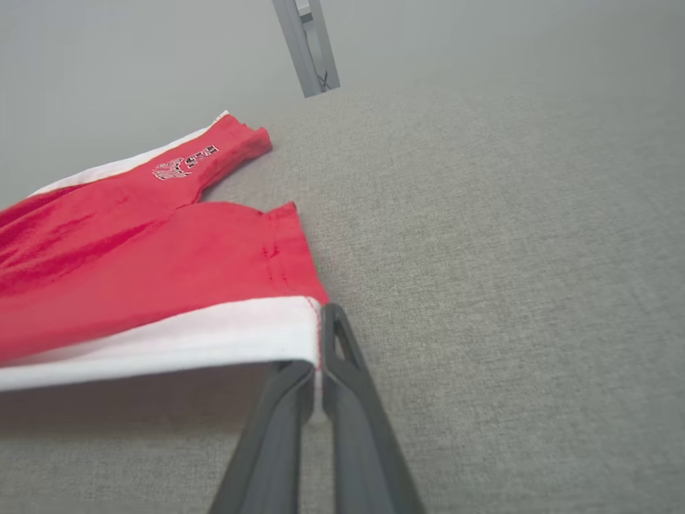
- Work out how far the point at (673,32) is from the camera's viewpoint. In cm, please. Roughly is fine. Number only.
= 30
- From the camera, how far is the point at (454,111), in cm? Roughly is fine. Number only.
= 28
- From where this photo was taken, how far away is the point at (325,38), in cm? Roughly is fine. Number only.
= 64
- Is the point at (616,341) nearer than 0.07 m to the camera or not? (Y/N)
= N.
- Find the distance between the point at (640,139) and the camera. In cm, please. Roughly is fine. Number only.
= 20
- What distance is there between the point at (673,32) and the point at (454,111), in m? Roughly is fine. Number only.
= 0.20
